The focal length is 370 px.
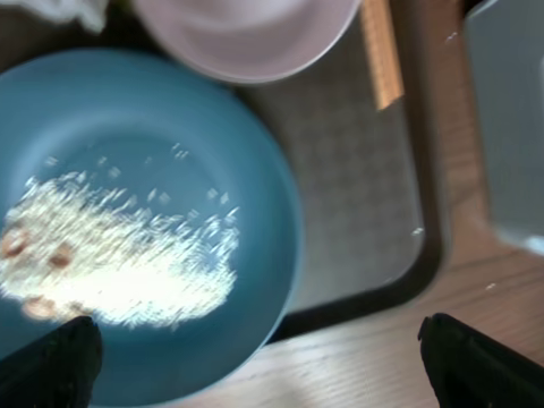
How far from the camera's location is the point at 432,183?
26.3 centimetres

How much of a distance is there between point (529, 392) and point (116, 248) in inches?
8.86

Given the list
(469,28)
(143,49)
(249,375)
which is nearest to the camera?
(143,49)

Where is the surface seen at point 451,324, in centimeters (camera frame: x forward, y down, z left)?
(8.4, 2.7, -4.0)

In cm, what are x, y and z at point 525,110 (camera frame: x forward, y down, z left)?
(22.0, -5.5, -14.9)

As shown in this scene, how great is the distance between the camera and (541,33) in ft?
0.650

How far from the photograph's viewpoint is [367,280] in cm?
27.1

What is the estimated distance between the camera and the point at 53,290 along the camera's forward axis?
228 millimetres

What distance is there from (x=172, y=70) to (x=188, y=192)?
0.077 m

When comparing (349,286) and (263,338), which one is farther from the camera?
(349,286)

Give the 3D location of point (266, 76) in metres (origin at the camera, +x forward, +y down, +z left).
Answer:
(0.193, -0.067, 0.003)

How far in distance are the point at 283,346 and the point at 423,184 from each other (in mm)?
154

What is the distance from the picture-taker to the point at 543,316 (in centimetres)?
30.0

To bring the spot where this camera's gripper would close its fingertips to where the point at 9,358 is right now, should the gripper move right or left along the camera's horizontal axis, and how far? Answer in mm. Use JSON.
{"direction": "left", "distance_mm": 46}

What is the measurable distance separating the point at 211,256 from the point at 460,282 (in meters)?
0.189

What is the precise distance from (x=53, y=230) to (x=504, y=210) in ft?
0.990

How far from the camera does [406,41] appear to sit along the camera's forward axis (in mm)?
240

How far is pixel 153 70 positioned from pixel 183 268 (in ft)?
0.412

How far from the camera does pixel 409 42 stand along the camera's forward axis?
9.49 inches

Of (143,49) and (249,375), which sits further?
(249,375)

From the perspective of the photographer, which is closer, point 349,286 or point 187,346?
point 187,346

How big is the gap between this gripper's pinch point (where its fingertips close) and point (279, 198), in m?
0.131

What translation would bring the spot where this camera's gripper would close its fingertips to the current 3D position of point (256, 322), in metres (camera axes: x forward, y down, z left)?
(0.136, 0.040, 0.005)

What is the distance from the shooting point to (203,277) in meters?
0.250

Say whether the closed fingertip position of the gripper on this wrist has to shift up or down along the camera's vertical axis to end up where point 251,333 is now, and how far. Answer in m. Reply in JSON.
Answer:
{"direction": "down", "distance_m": 0.047}

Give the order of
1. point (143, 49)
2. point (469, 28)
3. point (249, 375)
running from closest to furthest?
point (143, 49)
point (469, 28)
point (249, 375)

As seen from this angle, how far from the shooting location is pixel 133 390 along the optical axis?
0.224 m
